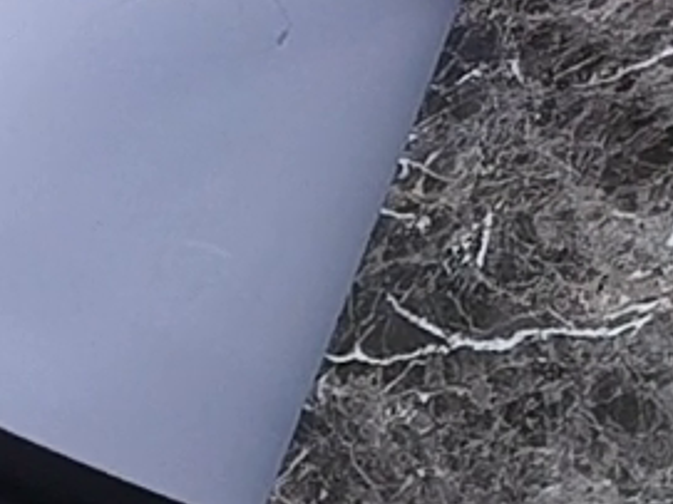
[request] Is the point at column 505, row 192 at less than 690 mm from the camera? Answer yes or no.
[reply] Yes
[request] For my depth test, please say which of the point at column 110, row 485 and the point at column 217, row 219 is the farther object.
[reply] The point at column 217, row 219
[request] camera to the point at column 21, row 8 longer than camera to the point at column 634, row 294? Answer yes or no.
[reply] Yes
